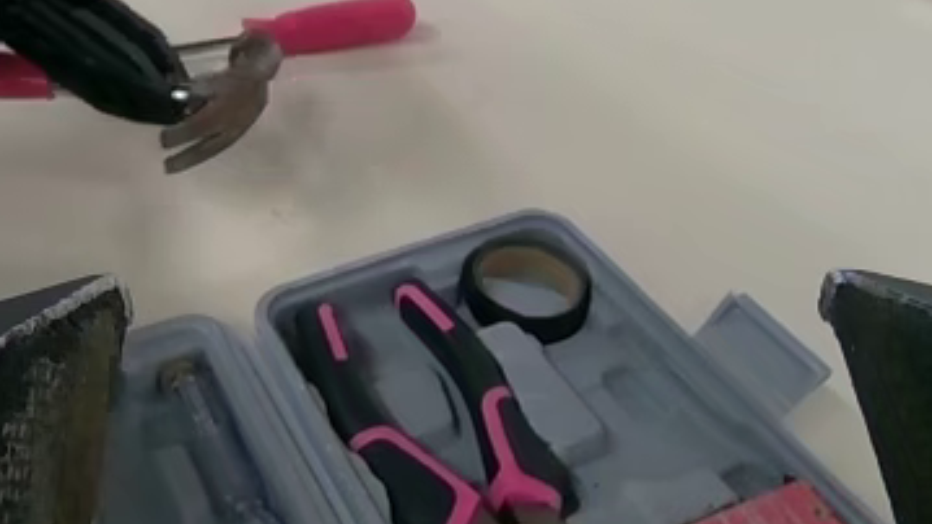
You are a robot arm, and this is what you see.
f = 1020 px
### To widen the gap between the black tape roll @ (515,258) and the screwdriver @ (227,468) by nudging only the screwdriver @ (227,468), which side of the screwdriver @ (227,468) do you touch, left or right, in the camera's view?
right

### From the camera's view, does putting your hand on the left side of the screwdriver @ (227,468) and pushing move the screwdriver @ (227,468) toward the black tape roll @ (515,258)?
yes

